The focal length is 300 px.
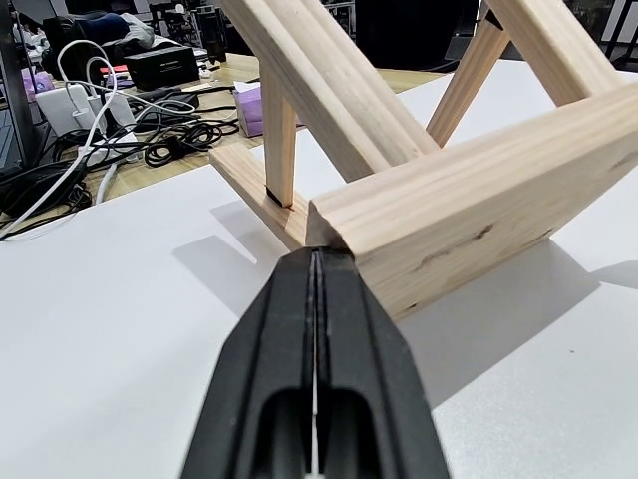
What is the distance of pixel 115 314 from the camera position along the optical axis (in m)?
0.247

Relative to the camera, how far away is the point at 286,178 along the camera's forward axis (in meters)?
0.220

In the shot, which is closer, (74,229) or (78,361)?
(78,361)

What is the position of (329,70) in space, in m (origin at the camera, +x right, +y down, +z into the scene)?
(0.006, -0.074, 0.127)

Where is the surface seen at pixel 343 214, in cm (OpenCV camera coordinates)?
(0.8, -1.0, 8.9)

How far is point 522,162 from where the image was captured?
0.339ft

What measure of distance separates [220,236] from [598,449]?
0.318 meters

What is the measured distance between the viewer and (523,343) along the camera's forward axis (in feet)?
0.612

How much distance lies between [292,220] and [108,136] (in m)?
0.493

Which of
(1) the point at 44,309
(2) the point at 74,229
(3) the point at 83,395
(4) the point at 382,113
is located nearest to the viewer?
(4) the point at 382,113

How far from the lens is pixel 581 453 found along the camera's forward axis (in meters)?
0.150

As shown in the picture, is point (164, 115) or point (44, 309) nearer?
point (44, 309)

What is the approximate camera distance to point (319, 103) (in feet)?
0.397

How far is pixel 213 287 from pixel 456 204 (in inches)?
8.60

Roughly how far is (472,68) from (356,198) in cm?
20.9

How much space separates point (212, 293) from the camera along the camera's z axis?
0.256 metres

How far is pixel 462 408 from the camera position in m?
0.165

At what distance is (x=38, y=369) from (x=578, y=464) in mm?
333

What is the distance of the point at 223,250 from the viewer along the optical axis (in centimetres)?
29.9

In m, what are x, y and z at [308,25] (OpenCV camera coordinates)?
(-0.003, -0.098, 0.134)

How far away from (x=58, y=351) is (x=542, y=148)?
0.316 meters

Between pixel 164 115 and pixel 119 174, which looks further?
pixel 164 115

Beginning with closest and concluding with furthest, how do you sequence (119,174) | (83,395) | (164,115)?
(83,395), (119,174), (164,115)
